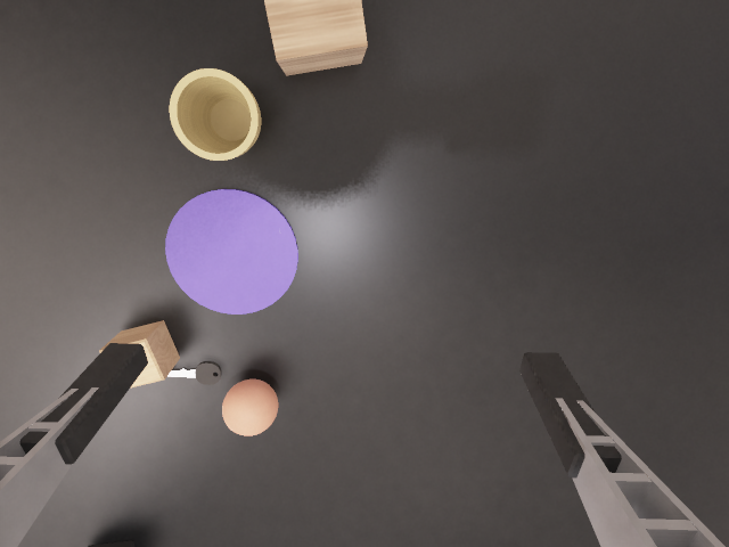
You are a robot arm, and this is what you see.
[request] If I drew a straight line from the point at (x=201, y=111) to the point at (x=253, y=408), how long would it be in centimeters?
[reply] approx. 21.0 cm
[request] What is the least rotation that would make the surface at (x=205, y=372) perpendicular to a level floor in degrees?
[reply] approx. 90 deg
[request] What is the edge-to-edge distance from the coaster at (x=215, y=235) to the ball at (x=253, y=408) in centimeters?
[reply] approx. 5.3 cm
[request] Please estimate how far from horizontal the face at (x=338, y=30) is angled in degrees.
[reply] approx. 0 deg
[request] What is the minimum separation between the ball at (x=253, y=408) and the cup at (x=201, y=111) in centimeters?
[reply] approx. 16.8 cm
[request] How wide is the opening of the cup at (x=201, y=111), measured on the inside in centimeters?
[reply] approx. 4.2 cm
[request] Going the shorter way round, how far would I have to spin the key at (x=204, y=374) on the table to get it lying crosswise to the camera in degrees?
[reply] approx. 5 deg
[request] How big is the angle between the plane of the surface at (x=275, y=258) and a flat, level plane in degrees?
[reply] approx. 0 deg
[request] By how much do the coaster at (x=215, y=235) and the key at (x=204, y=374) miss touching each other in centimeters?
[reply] approx. 4.6 cm
